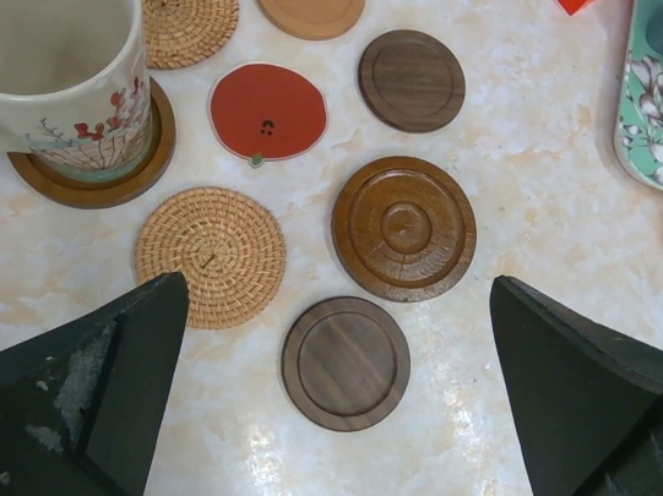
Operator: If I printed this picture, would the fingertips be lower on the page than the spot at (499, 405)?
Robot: No.
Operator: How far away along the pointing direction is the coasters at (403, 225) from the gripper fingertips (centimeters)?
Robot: Close to 17.0 centimeters.
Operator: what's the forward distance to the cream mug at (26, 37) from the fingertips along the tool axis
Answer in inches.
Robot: Estimated 7.3 inches.
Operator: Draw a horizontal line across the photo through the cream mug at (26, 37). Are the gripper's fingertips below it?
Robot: Yes.
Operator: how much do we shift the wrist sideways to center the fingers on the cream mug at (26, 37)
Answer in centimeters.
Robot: Should be 17.2 centimeters left.
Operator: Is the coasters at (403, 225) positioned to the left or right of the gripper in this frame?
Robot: Right, I think.
